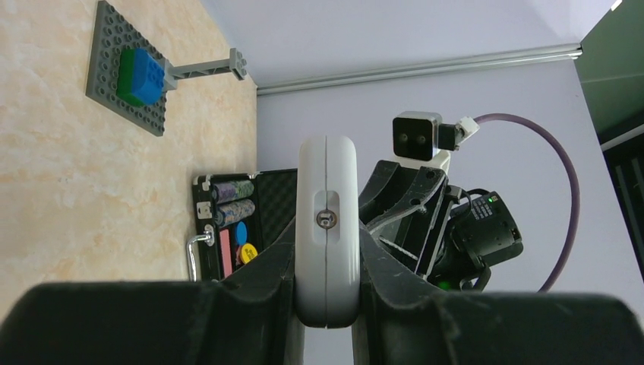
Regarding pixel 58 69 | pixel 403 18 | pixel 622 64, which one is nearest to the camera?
pixel 58 69

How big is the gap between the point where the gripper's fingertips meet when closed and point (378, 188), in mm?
140

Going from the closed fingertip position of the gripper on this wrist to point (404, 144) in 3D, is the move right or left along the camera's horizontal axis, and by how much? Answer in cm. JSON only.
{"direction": "right", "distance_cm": 7.5}

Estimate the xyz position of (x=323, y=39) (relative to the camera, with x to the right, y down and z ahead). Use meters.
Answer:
(-0.009, -0.372, 0.849)

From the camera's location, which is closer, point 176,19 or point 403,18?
point 176,19

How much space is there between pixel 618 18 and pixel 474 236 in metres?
1.399

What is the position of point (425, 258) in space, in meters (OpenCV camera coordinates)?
(0.080, 0.062, 0.267)

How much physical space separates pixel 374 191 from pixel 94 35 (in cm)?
38.0

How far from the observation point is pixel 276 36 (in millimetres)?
828

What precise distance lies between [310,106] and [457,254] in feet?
2.532

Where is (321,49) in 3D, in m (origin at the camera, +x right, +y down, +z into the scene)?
(-0.015, -0.360, 0.890)

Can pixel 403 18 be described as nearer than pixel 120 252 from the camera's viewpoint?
No

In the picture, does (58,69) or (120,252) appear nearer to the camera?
(58,69)

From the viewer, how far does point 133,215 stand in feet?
1.389

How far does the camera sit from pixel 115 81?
1.311 ft

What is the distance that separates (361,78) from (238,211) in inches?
22.80

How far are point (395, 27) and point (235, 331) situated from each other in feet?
2.946

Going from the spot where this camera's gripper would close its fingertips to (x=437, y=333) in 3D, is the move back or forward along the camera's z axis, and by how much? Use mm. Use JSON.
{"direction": "back", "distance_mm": 106}

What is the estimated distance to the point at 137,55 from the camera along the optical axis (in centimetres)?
40.8

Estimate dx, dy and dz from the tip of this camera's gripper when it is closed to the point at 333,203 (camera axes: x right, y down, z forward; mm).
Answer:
(2, -13, -55)

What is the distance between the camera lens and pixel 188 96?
59.0 centimetres

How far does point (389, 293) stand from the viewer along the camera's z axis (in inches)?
2.92

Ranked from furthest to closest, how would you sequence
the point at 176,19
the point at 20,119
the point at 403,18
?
1. the point at 403,18
2. the point at 176,19
3. the point at 20,119

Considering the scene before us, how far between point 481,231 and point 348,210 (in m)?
0.269

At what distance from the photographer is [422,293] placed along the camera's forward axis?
0.244ft

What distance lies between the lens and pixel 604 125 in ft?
6.425

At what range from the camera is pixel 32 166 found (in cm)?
30.0
